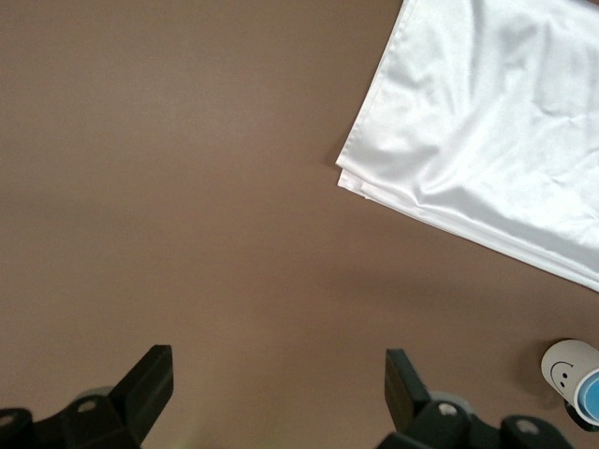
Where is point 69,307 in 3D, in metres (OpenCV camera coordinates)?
(-0.381, 0.129, 0.589)

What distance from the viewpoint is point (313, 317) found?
22.94 inches

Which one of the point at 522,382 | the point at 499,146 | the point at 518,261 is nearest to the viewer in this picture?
the point at 499,146

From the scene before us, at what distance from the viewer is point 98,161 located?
545 millimetres

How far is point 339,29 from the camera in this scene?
0.503m

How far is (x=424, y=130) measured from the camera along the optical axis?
52.2 centimetres

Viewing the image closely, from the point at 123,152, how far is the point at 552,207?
648mm

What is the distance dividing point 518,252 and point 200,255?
48.9 centimetres

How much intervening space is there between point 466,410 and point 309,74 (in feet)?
1.619

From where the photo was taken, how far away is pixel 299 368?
1.967ft

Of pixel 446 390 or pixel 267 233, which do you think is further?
pixel 446 390

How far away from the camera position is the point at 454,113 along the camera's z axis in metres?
0.517

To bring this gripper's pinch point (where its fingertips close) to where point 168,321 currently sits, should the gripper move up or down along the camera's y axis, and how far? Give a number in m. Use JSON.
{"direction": "down", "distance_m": 0.089}

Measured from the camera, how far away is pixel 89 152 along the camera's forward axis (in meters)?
0.543

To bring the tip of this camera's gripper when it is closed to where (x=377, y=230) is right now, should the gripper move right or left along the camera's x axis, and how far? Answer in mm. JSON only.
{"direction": "right", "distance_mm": 125}

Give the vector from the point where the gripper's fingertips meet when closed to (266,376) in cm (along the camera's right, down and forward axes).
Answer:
(-5.0, 18.5, 44.0)

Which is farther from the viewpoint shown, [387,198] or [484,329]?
[484,329]

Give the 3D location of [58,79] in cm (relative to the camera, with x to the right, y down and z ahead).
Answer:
(-35.6, -21.7, 52.4)

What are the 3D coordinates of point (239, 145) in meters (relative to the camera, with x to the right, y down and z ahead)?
(-0.094, -0.123, 0.536)

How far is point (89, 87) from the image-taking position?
52.5cm

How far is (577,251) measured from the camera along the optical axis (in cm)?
54.6

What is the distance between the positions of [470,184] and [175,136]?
0.441m

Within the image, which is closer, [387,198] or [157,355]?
[157,355]

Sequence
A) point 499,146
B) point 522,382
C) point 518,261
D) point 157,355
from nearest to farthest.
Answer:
point 157,355 → point 499,146 → point 518,261 → point 522,382

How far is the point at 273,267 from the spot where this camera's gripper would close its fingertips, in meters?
0.406

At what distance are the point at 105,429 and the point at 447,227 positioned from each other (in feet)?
1.735

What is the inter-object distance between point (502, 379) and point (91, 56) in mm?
810
